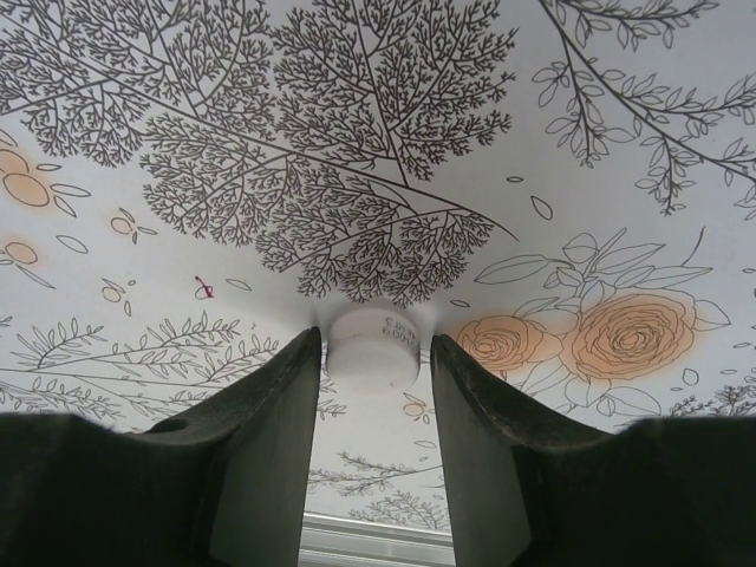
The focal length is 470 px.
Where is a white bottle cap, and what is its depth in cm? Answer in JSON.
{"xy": [373, 343], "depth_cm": 13.8}
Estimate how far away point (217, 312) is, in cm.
14.7
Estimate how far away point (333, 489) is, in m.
0.22
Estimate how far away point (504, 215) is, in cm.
12.0
